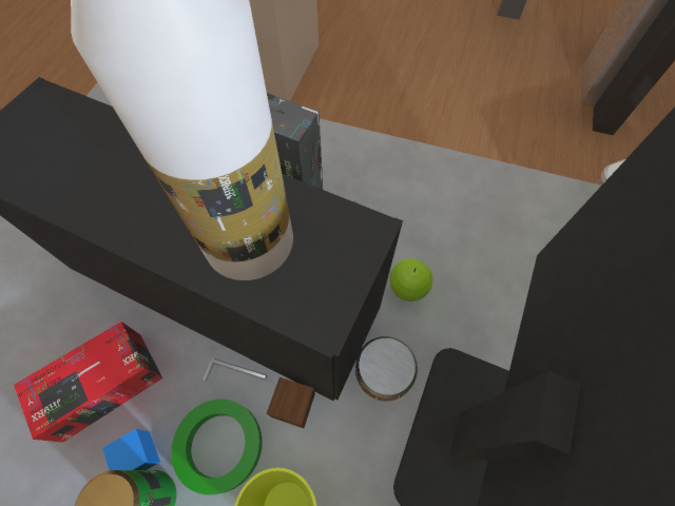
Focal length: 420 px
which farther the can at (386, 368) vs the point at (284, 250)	the can at (386, 368)
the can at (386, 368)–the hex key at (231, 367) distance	22 centimetres
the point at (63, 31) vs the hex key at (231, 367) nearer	the hex key at (231, 367)
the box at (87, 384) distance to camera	54 centimetres
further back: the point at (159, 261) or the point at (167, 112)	the point at (159, 261)
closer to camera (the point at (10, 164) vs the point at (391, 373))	the point at (10, 164)
